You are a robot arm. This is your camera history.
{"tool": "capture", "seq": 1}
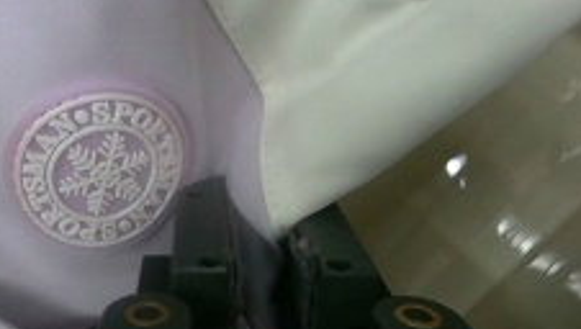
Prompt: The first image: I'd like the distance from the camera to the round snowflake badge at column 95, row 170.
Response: 8.1 centimetres

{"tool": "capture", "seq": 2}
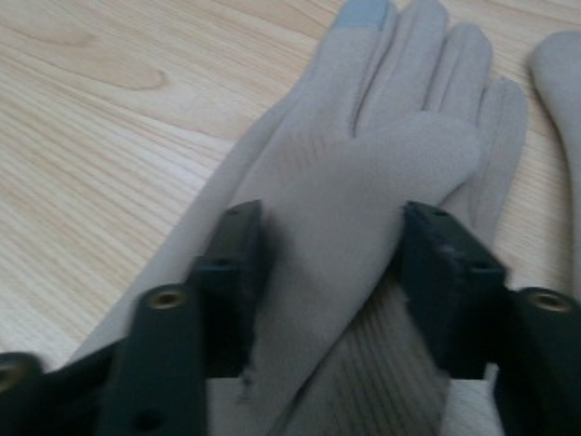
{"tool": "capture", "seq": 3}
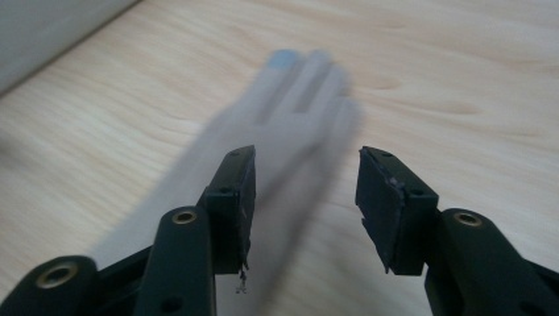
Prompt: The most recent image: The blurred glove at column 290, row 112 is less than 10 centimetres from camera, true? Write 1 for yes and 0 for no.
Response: 0

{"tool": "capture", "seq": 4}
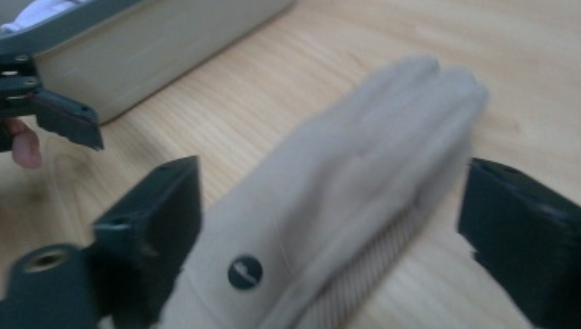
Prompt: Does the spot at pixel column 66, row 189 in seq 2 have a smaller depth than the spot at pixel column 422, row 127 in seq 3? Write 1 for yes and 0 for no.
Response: 1

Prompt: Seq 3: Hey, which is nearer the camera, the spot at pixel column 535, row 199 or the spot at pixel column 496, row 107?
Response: the spot at pixel column 535, row 199

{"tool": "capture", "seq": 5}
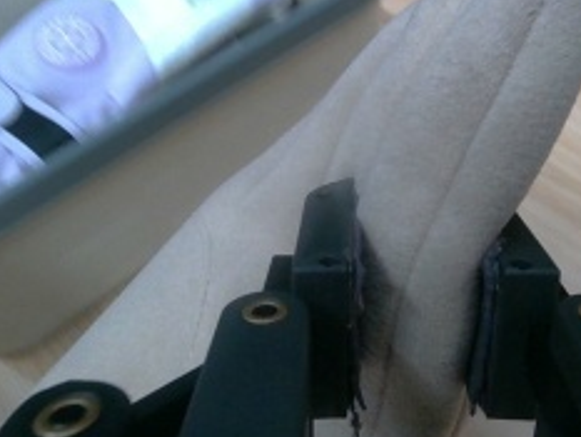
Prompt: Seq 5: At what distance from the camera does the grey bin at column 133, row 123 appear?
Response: 20.5 centimetres

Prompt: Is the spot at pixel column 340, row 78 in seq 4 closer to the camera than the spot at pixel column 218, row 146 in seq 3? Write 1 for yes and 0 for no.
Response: 0

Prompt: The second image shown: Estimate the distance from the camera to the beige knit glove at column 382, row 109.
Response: 12.1 centimetres

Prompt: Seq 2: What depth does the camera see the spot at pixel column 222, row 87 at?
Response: 14.7 centimetres

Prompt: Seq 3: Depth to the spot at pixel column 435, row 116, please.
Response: 17.8 centimetres

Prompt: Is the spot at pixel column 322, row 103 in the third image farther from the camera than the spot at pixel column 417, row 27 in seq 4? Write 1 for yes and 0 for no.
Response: 0

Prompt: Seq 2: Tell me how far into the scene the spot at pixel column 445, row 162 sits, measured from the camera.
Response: 10.1 centimetres

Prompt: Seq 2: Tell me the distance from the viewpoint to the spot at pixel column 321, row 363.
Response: 8.7 centimetres

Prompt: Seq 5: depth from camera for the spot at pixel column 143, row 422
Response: 6.6 centimetres

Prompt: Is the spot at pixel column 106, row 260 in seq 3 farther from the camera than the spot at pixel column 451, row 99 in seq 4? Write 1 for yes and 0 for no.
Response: 0

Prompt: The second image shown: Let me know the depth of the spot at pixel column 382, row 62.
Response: 13.7 centimetres

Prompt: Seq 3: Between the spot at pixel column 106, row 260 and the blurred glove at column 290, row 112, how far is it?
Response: 13.1 centimetres

